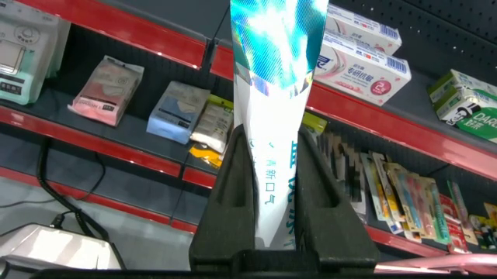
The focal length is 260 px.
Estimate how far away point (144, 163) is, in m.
0.699
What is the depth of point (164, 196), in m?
1.007
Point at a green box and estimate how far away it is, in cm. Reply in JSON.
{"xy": [463, 96], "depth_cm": 38.8}
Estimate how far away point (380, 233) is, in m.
0.749
